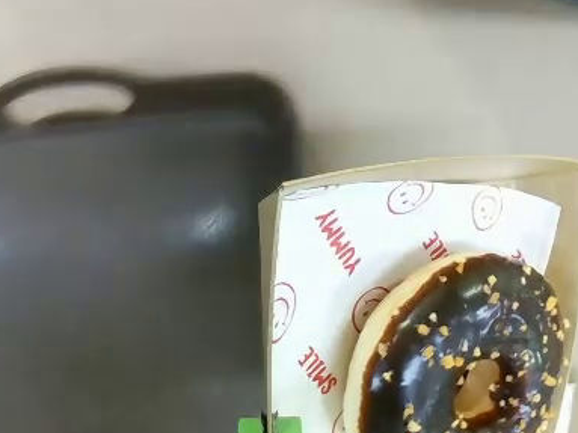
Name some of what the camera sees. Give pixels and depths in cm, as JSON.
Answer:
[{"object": "chocolate donut", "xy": [461, 379], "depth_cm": 15.2}, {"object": "paper-lined cardboard box", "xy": [427, 174], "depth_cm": 15.4}]

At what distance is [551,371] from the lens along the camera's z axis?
165 millimetres

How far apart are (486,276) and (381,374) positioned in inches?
1.68

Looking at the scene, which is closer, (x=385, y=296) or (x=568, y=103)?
(x=385, y=296)

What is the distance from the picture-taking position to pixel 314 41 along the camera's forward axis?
0.34m

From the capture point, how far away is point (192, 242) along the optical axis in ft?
1.13

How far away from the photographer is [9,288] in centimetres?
34.2

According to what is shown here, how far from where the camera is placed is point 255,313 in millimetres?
350

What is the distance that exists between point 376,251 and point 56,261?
0.855 ft

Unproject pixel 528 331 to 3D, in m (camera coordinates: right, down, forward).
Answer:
(0.076, 0.035, 0.158)

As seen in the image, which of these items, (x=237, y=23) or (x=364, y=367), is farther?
(x=237, y=23)

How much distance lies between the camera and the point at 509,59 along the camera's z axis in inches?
13.61

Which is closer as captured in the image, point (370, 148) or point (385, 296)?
point (385, 296)

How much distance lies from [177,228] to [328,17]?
0.548 ft

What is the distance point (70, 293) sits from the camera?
0.34m

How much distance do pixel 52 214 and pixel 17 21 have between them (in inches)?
5.43

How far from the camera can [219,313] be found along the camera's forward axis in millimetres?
349

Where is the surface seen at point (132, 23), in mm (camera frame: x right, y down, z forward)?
(-101, -128, 333)
